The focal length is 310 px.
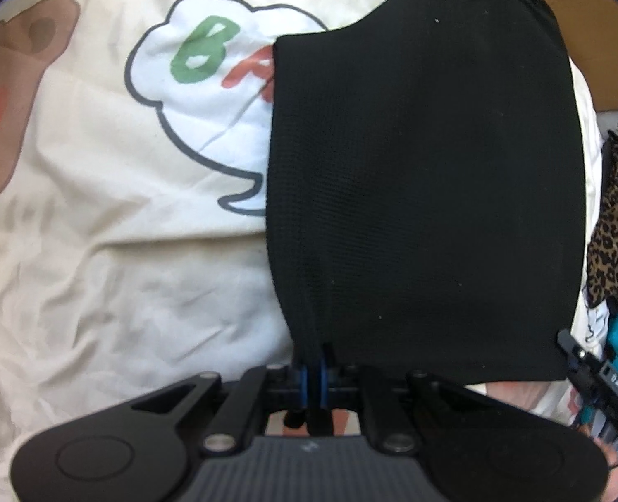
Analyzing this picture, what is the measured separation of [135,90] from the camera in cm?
11.4

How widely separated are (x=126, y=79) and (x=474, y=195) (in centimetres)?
19.9

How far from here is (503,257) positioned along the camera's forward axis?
175mm

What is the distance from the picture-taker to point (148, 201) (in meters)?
0.12

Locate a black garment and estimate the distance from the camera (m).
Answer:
(428,187), 0.155 m

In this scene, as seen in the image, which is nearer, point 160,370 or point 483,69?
point 160,370

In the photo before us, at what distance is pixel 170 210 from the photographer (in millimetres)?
123

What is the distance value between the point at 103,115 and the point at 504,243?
0.784 ft

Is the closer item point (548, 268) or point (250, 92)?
point (250, 92)

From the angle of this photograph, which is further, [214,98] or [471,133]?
[471,133]

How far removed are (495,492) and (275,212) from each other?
0.382 feet

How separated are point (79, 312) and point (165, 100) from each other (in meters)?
0.11

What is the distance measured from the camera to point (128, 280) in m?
0.12

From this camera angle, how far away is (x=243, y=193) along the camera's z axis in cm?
13.1

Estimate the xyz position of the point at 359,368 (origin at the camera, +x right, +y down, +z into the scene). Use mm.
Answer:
(17, 40, 100)

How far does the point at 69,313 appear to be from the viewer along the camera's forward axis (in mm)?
115

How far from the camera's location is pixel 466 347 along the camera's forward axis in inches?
6.66

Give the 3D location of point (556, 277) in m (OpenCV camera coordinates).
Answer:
(0.209, 0.017, 0.199)

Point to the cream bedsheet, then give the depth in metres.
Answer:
(106,245), 0.119 metres
